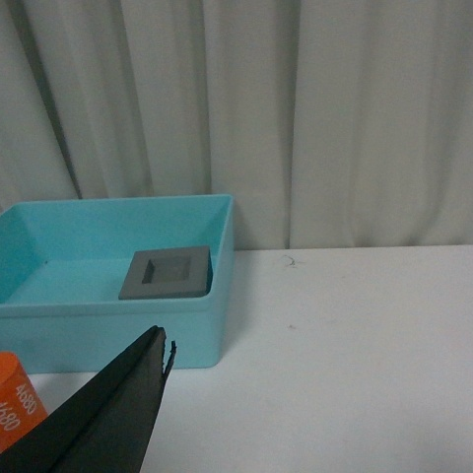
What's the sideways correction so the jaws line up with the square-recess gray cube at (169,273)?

Approximately 5.2 inches to the left.

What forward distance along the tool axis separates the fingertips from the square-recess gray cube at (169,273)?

Around 11.7 inches to go.

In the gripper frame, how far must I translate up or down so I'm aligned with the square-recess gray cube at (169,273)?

It's 7.5 inches down.

